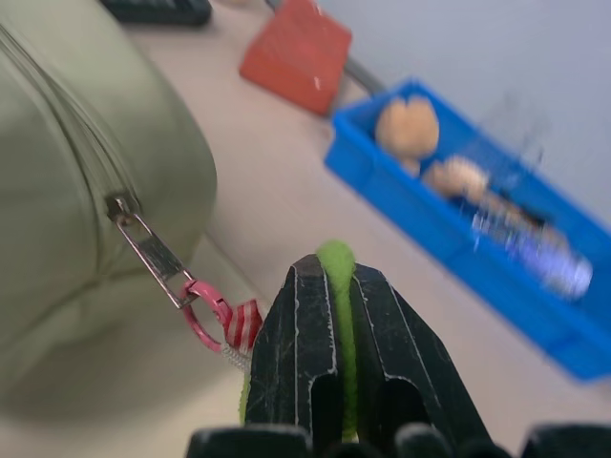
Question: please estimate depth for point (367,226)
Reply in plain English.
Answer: 389 mm.

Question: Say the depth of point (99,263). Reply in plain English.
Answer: Maybe 149 mm.

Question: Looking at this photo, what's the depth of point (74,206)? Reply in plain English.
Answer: Its depth is about 131 mm.

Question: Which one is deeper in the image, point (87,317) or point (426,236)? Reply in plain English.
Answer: Point (426,236) is deeper.

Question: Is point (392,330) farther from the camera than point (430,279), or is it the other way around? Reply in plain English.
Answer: My answer is point (430,279).

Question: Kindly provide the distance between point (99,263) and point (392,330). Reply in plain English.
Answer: Estimated: 128 mm.

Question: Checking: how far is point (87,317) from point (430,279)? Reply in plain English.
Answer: About 315 mm, straight-line.

